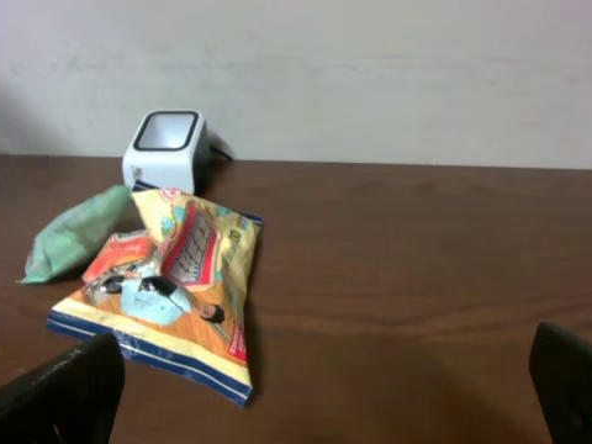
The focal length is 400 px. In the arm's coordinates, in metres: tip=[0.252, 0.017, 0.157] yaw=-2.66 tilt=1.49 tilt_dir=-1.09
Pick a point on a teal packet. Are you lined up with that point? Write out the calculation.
Teal packet: pixel (69, 241)
Going straight down, the gripper lands: below the picture
Error right in the picture ≈ -0.228 m
Error up in the picture ≈ 0.234 m
Picture right, in the arm's axes = (cos(yaw), sin(yaw)) = (cos(-2.66), sin(-2.66)) = (-0.886, -0.463)
Picture up, in the arm's axes = (-sin(yaw), cos(yaw)) = (0.463, -0.886)
Move = error right × picture right + error up × picture up = -0.228 × (-0.886, -0.463) + 0.234 × (0.463, -0.886) = (0.310, -0.102) m
New position = tip + move = (0.252, 0.017) + (0.310, -0.102) = (0.562, -0.085) m
Length of the move = √(0.310² + (-0.102)²) = 0.326 m
Lined up (within 0.02 m)? 0.326 ≥ 0.02, so no
